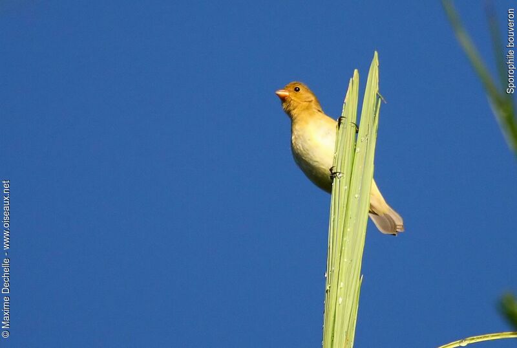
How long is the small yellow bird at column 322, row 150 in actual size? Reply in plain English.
I'd say 96 mm.

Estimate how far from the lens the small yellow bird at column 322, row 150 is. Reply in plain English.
It's about 458 mm away.

